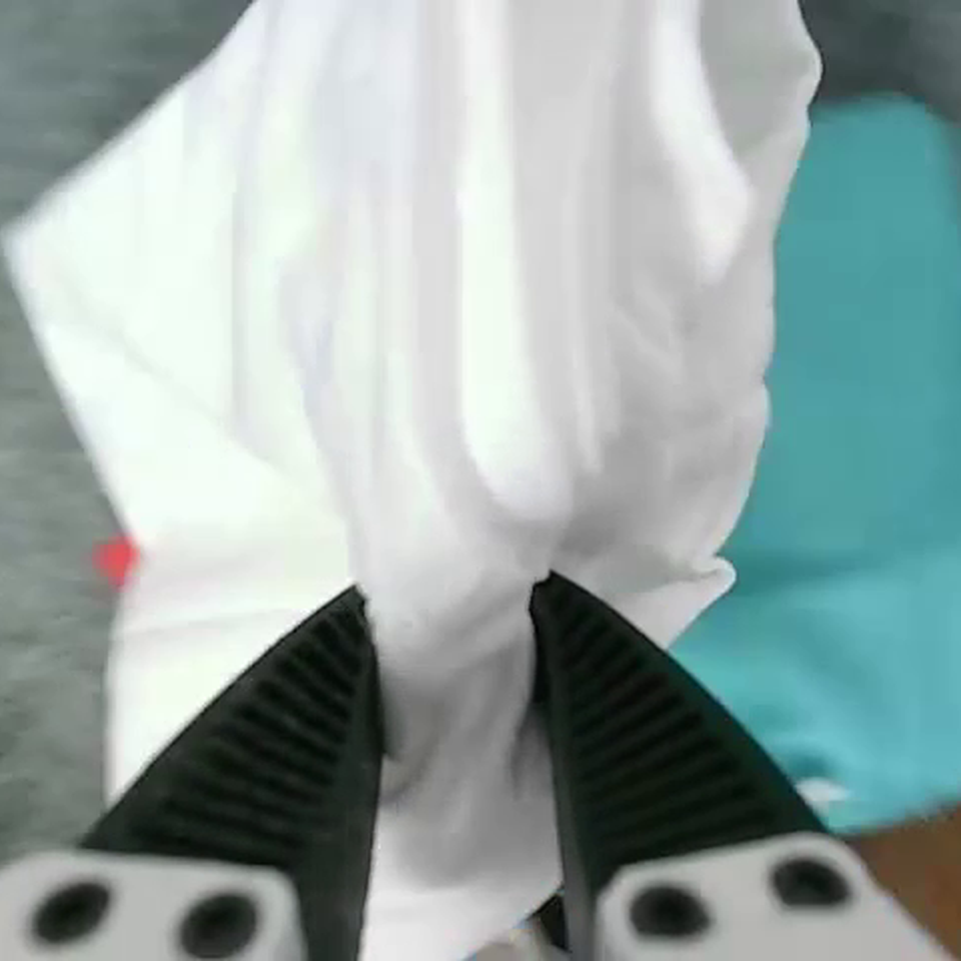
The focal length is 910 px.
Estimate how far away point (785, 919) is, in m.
0.07
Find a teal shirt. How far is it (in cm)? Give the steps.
Position in the image: (881, 461)
Edges: (820, 111), (888, 825)
Span in the image = √((888 - 820)² + (825 - 111)²) = 717 px
True span ≈ 13.9 cm
Distance = focal length · true span / span in the image = 910 · 13.9 / 717 = 17.6 cm
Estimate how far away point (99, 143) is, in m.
0.23
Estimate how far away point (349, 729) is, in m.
0.10
